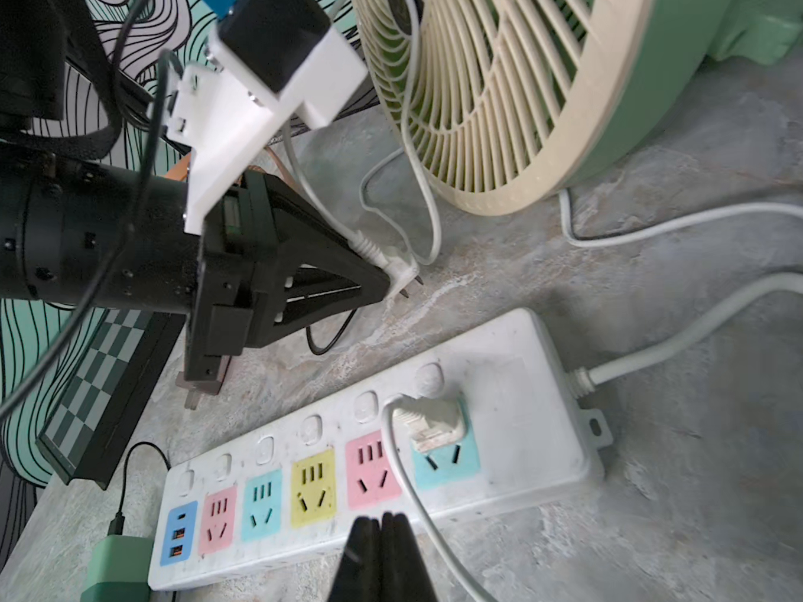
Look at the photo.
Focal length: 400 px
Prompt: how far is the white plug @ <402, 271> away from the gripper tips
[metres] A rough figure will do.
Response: 0.17 m.

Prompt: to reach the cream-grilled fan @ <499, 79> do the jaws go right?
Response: Yes.

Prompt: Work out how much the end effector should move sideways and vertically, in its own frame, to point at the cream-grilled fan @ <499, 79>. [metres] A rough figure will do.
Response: 0.05 m to the right / 0.09 m up.

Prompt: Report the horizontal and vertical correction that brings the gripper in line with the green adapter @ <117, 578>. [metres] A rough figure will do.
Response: 0.20 m to the left / 0.23 m down.

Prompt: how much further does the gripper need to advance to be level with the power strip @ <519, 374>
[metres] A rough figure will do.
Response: 0.09 m.

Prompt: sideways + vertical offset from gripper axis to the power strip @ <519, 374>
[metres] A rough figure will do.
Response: 0.07 m to the right / 0.02 m down.

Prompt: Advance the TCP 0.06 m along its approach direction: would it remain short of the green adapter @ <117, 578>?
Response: Yes.

